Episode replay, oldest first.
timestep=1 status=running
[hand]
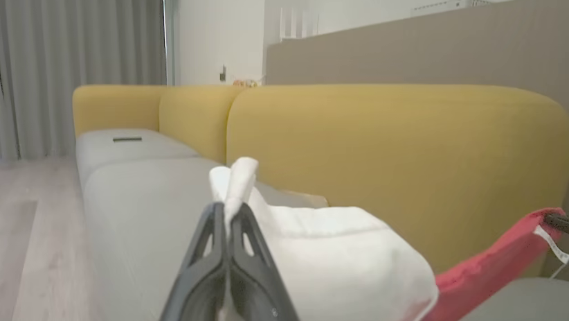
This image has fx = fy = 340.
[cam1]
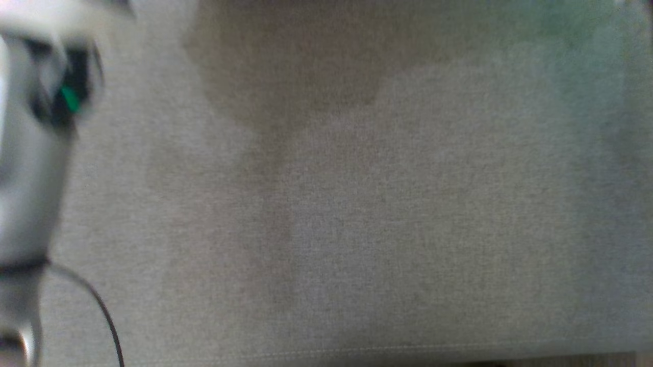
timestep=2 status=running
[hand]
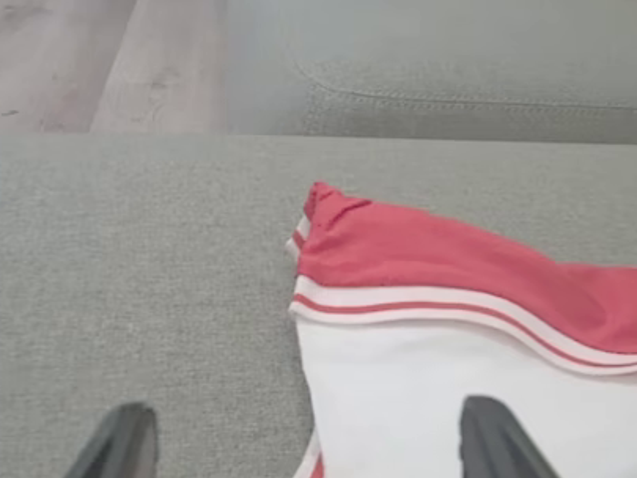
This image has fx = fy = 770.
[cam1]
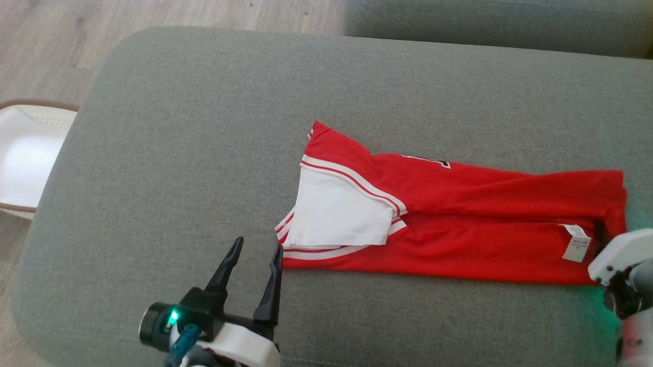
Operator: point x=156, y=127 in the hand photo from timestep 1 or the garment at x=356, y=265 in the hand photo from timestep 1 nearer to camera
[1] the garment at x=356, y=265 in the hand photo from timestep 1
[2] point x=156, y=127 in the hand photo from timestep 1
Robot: [1] the garment at x=356, y=265 in the hand photo from timestep 1
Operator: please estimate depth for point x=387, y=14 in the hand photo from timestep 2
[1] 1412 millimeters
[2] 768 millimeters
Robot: [2] 768 millimeters
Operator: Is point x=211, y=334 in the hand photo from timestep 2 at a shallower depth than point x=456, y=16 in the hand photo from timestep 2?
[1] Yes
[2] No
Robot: [1] Yes
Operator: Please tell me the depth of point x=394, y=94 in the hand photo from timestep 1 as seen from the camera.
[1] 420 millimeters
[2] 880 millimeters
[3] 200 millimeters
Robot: [2] 880 millimeters
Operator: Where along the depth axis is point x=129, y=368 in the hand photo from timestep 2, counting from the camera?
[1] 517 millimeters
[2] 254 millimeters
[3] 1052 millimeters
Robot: [2] 254 millimeters
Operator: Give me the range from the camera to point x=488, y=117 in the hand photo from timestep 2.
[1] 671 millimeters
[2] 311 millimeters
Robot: [1] 671 millimeters
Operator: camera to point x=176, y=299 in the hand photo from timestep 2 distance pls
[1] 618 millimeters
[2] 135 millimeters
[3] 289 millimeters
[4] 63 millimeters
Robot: [3] 289 millimeters
